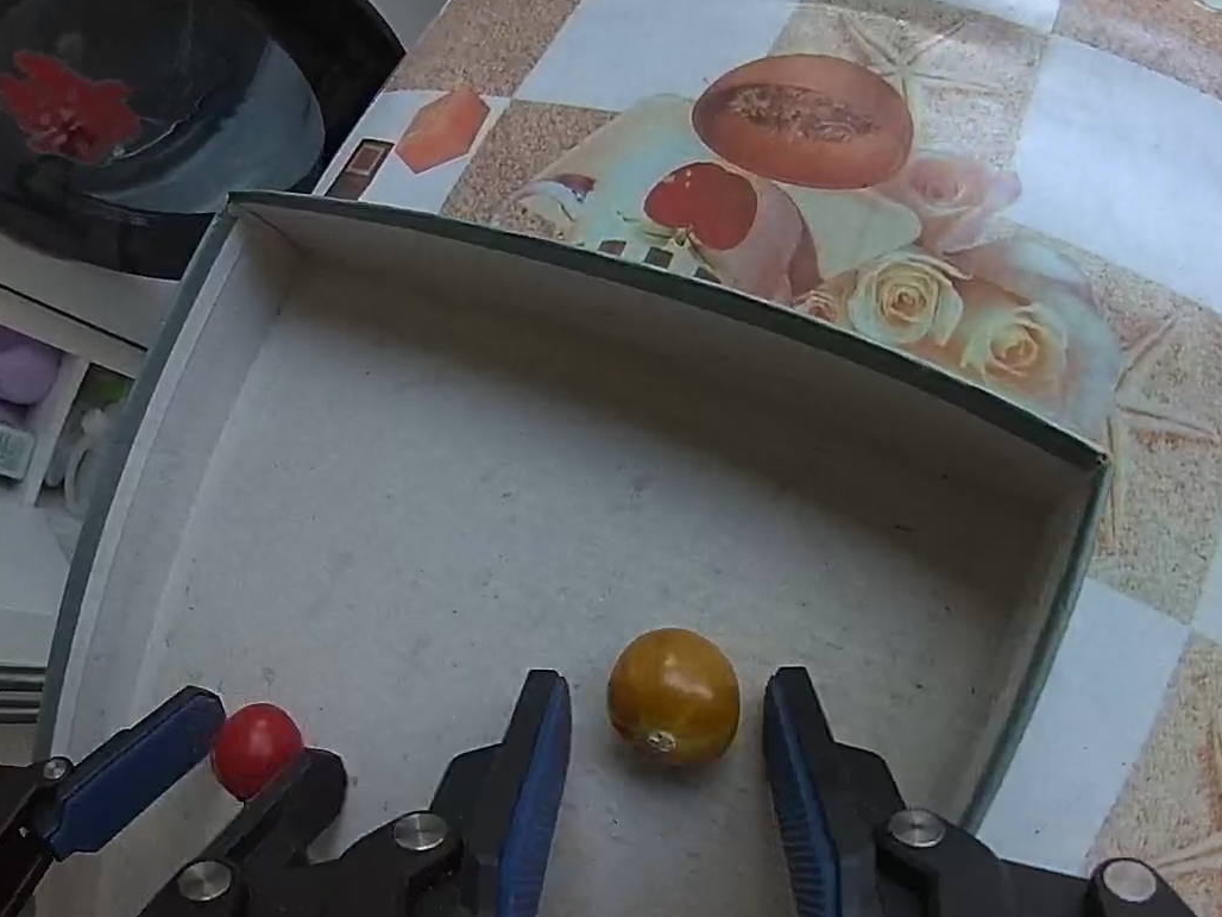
Question: If I tell a helper to swap the orange-yellow tomato seen at (671, 682) with the red tomato seen at (262, 740), in which direction would they carry the orange-yellow tomato seen at (671, 682) across the image, left or right?
a: right
b: left
Answer: b

Question: Moving the red tomato seen at (262, 740) which way, left or right, would make it more off-centre in the picture?
a: right
b: left
Answer: b

